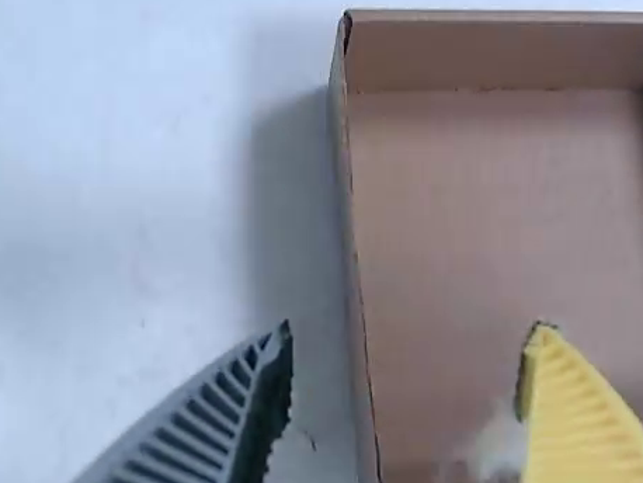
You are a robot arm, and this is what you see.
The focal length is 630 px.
I need to know if pixel x=207, y=87 is closer than 320 mm to the camera.
[A] Yes [B] No

[A] Yes

Please compare pixel x=381, y=294 and pixel x=229, y=476 and say which is nearer to the camera.
[A] pixel x=229, y=476 [B] pixel x=381, y=294

[A] pixel x=229, y=476

Where along the depth axis is pixel x=278, y=59, counting from the camera?
[A] 123 mm [B] 251 mm

[B] 251 mm

